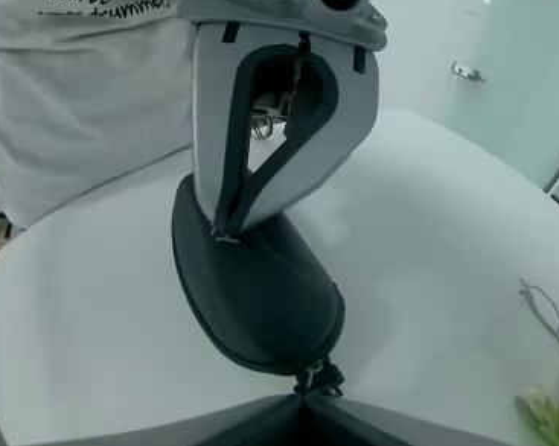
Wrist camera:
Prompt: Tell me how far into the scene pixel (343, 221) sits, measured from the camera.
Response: around 21.9 centimeters

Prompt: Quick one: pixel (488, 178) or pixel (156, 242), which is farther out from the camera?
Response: pixel (488, 178)

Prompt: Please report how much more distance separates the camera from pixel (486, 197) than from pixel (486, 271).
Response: around 11.7 centimeters

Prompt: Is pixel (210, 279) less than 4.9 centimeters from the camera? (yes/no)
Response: no

